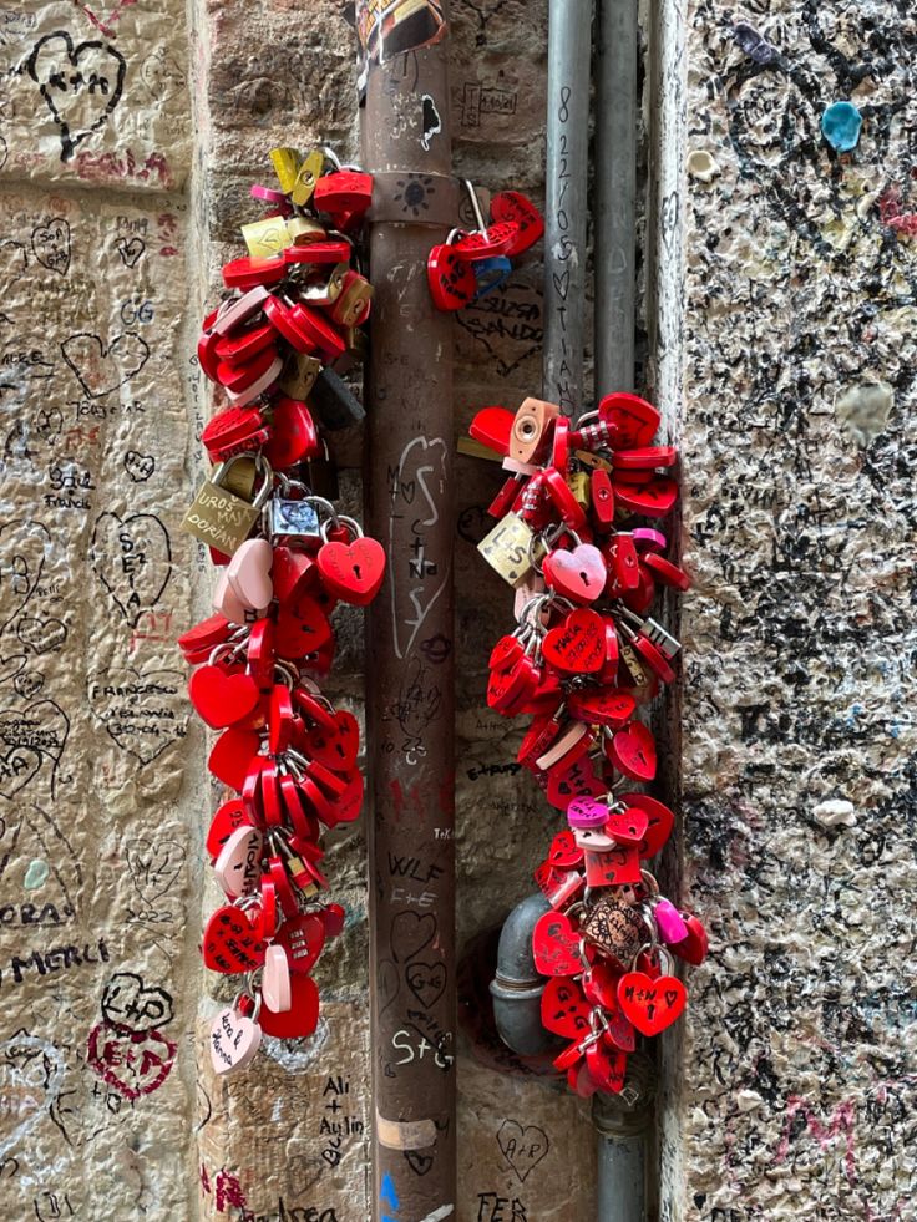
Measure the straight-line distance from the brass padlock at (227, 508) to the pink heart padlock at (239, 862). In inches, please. 9
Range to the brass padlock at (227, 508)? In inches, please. 43
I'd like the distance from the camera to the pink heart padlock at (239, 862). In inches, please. 43
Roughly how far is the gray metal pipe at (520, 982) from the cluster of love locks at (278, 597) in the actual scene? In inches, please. 13
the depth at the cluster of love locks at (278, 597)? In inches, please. 43
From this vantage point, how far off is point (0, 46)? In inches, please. 48
